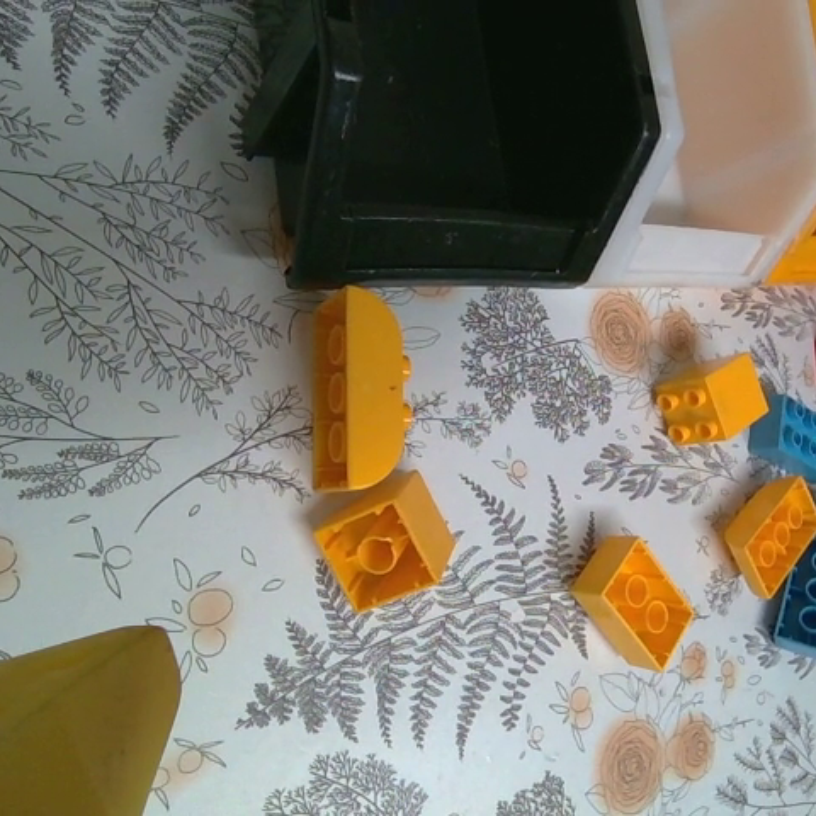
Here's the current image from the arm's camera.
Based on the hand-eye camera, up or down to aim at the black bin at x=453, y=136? Direction: up.
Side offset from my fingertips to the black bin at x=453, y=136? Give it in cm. 1.9 centimeters left, more or less.
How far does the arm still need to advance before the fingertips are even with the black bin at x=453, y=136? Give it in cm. About 22.3 centimeters along the axis.
